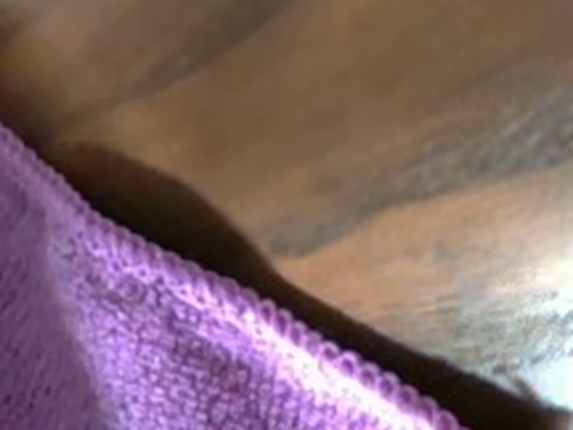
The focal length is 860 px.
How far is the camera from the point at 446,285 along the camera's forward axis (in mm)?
97

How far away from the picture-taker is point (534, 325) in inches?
3.65

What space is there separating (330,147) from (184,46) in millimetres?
23

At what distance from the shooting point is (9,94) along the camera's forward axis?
0.423ft

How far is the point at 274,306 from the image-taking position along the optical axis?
0.372ft

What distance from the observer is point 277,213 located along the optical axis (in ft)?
0.352

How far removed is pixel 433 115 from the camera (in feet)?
0.294

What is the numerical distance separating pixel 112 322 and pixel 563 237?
0.058 m

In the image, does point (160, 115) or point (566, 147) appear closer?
point (566, 147)

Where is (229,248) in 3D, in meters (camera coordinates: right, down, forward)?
(-0.008, 0.004, 0.115)

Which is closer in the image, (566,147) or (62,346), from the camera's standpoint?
(566,147)

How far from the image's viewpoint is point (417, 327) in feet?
0.334

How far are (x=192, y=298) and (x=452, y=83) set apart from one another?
4.4 centimetres

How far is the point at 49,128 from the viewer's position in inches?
4.99

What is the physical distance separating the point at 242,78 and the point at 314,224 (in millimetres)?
19

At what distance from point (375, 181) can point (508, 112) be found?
1.8cm

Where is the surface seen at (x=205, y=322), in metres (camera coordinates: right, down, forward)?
(-0.010, 0.014, 0.110)

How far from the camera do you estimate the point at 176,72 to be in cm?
10.8

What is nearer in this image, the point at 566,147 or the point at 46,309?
the point at 566,147

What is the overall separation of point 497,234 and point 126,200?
0.182 feet

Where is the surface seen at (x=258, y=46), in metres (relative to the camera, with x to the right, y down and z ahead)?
(-0.003, -0.019, 0.099)
